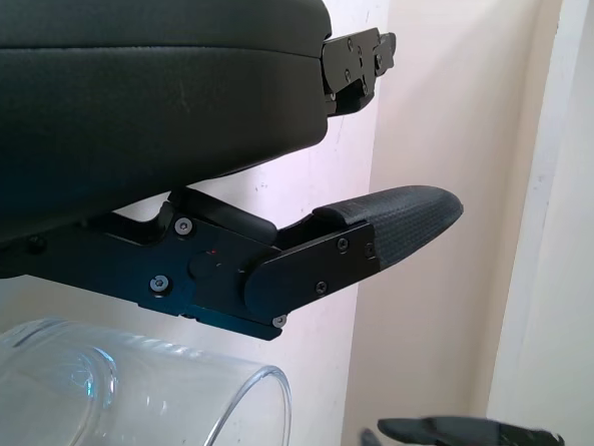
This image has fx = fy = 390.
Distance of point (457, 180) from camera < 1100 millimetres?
yes

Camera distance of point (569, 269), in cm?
49.7 centimetres

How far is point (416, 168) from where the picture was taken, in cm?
53.0 centimetres

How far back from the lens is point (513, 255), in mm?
425 millimetres

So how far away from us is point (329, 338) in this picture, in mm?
429 millimetres

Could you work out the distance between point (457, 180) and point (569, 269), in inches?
6.9 inches

